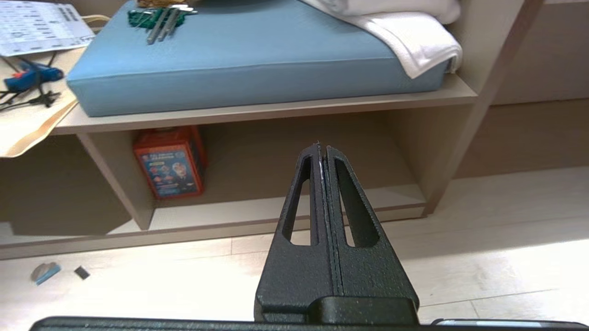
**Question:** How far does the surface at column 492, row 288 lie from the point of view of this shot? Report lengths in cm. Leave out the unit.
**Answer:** 76

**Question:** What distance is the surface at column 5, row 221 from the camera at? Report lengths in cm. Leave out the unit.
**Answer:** 82

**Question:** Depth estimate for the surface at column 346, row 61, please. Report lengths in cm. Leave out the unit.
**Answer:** 55

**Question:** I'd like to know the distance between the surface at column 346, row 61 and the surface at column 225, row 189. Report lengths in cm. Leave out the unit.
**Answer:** 52

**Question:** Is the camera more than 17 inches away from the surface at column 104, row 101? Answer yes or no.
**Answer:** yes

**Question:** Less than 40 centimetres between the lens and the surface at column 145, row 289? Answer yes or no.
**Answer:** no

